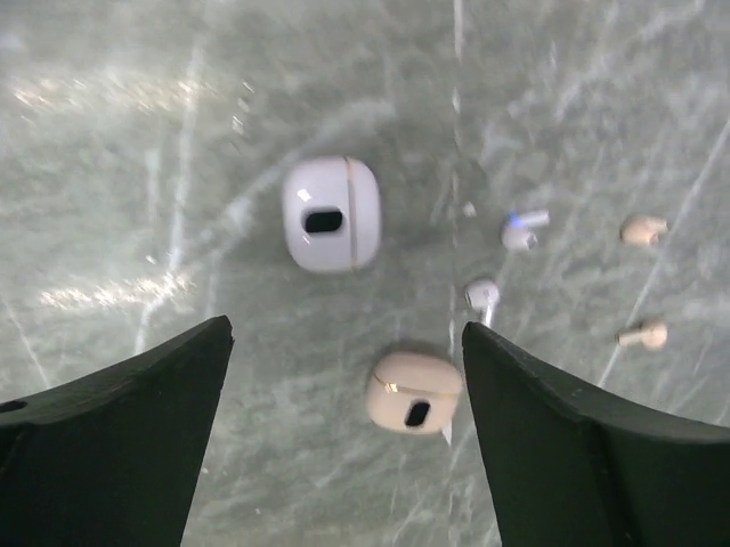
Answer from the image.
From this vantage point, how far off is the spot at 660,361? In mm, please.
309 mm
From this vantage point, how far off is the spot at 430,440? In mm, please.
283 mm
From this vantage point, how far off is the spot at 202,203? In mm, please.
211 mm
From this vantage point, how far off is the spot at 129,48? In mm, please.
186 mm
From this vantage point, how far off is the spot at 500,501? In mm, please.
109 mm
